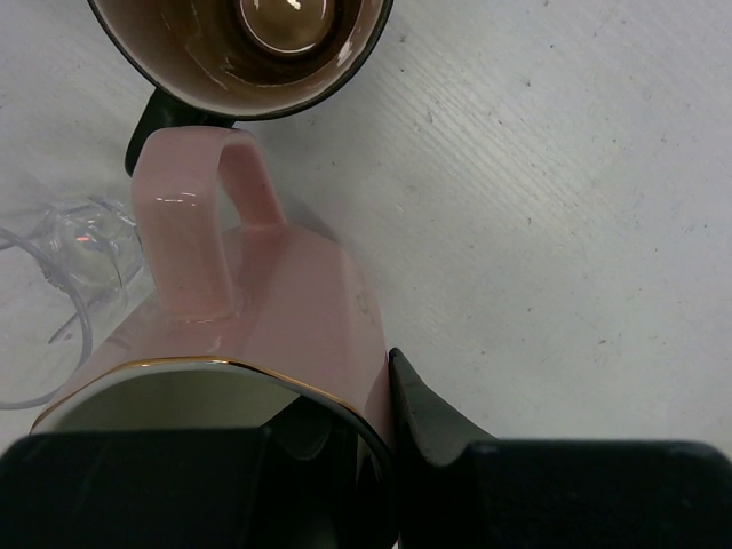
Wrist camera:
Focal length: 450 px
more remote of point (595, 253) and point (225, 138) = point (595, 253)
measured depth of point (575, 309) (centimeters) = 21.7
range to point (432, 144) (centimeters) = 18.4
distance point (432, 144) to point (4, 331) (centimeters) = 21.6
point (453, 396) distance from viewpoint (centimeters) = 23.5
